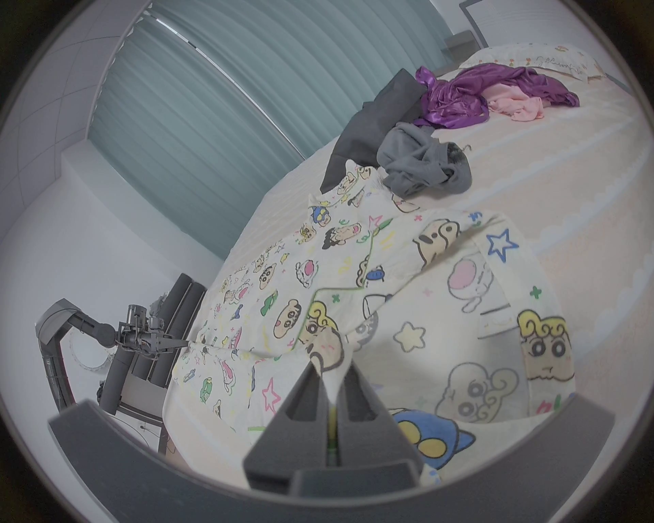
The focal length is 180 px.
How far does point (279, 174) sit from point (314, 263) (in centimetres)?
148.8

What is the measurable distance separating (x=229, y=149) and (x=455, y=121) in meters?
1.672

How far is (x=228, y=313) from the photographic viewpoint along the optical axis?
353mm

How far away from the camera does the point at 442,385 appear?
3.19 inches

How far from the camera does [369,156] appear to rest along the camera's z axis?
0.961 feet

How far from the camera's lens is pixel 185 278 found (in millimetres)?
1661

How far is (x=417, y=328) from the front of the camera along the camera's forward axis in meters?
0.116

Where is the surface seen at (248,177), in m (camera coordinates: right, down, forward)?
(-0.730, -0.782, 1.467)

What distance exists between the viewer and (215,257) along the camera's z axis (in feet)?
7.088

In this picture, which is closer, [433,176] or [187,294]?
[433,176]

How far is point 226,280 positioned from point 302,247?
34.6 centimetres

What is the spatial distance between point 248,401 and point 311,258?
196 millimetres

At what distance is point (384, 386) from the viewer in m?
0.103

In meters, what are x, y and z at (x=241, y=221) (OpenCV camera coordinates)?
(-0.958, -0.448, 1.832)

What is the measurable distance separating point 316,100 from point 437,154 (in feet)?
4.561

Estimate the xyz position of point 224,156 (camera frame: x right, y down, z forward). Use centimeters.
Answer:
(-92.4, -95.3, 130.2)

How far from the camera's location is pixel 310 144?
1.264 m

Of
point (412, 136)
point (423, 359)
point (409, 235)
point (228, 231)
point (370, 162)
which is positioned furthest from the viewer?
point (228, 231)

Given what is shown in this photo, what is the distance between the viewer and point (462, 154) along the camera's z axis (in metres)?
0.146

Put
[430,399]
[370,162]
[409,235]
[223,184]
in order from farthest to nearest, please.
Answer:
[223,184], [370,162], [409,235], [430,399]

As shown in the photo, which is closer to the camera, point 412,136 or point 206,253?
point 412,136

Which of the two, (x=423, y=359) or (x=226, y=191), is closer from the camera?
(x=423, y=359)

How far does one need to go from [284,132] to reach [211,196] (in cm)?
103.0
